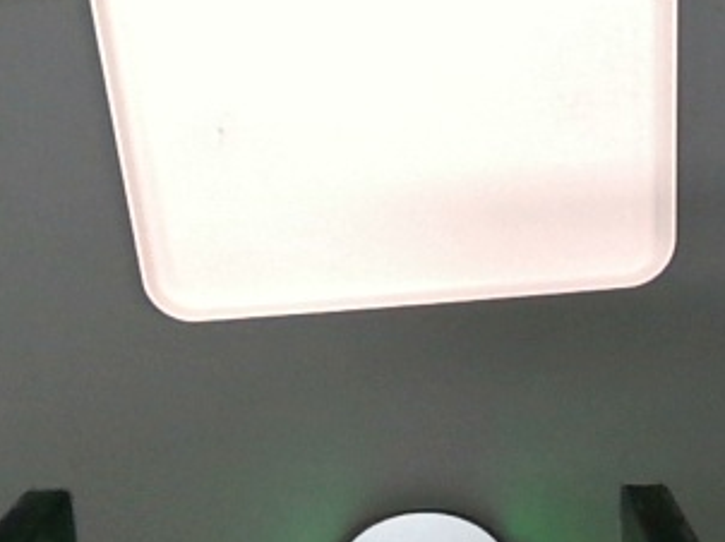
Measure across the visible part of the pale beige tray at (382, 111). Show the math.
Real span ≈ 37.6 cm
Edges: (115, 137), (677, 91)
Span in pixels = √((677 - 115)² + (137 - 91)²) = 564 px
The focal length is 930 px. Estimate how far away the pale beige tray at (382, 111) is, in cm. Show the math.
Depth = focal length × real span / span in pixels = 930 × 37.6 / 564 = 62.0 cm
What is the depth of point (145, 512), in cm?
70.2
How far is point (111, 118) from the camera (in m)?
0.618
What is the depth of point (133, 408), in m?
0.678
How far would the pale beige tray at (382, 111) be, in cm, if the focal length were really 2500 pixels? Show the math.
Depth = focal length × real span / span in pixels = 2500 × 37.6 / 564 = 166.7 cm
